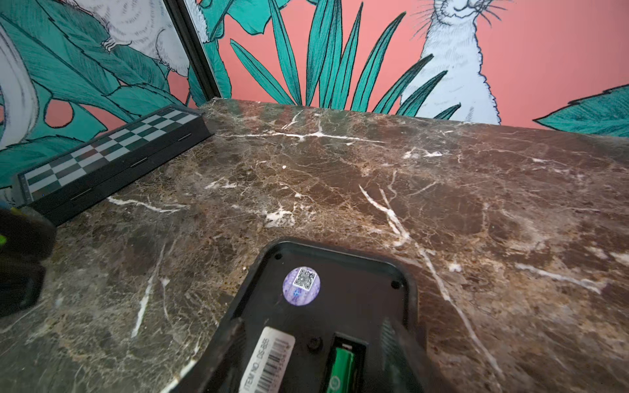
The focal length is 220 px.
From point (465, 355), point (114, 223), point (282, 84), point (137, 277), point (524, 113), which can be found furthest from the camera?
point (282, 84)

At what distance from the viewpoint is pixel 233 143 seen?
14.20 inches

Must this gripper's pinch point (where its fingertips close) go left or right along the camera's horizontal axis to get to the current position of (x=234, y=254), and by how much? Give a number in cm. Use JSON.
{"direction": "left", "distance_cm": 7.2}

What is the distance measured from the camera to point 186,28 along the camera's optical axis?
0.489 meters

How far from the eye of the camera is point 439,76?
1.047ft

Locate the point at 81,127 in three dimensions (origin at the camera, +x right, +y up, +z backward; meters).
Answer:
(-0.424, 0.128, -0.405)

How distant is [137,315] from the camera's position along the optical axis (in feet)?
0.579

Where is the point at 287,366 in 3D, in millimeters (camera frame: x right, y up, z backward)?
(-12, -74, -106)

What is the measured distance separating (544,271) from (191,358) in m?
0.249

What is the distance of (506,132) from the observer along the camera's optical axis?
26.9 centimetres

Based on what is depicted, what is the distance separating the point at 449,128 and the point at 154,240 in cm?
38.0

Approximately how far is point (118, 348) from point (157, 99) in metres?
0.503

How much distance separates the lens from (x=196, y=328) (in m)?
0.163

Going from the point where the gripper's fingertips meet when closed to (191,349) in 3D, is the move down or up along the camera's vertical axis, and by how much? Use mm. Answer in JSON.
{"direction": "down", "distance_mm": 45}

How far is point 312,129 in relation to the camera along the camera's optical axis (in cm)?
35.2

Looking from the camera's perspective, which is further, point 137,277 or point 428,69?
point 428,69

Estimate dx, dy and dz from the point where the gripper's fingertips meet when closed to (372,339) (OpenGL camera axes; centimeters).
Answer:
(2.9, -1.2, -1.3)

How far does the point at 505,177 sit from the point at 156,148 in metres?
0.445

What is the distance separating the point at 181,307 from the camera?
176mm

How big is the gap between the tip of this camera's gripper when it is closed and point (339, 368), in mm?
25

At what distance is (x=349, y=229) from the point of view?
204 millimetres

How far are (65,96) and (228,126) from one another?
0.898 feet

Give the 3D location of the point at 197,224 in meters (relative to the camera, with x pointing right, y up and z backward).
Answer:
(-0.125, -0.023, -0.240)

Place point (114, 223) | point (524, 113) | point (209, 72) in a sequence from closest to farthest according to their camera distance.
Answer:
point (114, 223)
point (524, 113)
point (209, 72)

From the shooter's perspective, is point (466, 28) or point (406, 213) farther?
point (466, 28)

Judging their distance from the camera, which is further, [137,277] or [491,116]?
[491,116]

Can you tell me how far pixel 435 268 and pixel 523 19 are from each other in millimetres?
293
